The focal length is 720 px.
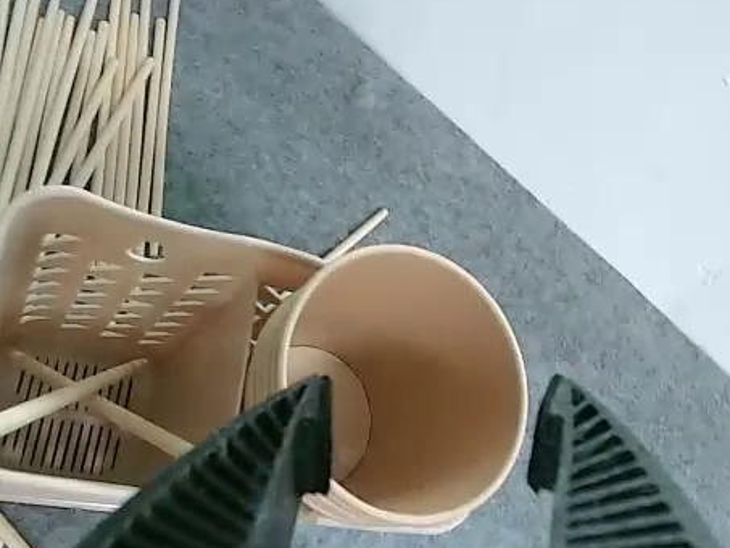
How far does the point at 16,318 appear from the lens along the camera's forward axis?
0.903 feet

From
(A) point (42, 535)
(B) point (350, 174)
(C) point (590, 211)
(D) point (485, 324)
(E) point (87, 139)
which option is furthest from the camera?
(C) point (590, 211)

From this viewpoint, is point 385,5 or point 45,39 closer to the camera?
point 45,39

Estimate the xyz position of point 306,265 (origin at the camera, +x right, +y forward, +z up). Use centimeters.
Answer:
(-1.8, 22.9, 0.3)

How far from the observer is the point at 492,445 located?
0.216 metres

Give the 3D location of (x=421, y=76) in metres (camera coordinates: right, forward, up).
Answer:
(0.040, 0.508, 0.139)

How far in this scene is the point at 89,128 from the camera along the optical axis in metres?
0.381

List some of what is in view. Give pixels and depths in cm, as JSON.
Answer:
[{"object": "white wall strip", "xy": [571, 66], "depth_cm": 44.9}, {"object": "beige slotted basket", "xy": [89, 310], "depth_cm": 27.5}, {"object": "brown paper cup", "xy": [410, 374], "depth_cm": 26.2}]

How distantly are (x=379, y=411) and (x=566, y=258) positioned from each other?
11.30 inches

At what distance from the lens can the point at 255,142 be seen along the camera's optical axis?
17.05 inches

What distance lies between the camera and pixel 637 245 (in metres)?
0.520

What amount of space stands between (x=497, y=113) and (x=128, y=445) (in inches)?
12.63

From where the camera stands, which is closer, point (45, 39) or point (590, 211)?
point (45, 39)

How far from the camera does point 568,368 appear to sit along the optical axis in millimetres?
486

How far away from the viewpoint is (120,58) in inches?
16.10

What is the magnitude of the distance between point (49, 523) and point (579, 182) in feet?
1.258

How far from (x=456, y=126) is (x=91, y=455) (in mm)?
330

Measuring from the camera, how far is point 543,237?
1.713ft
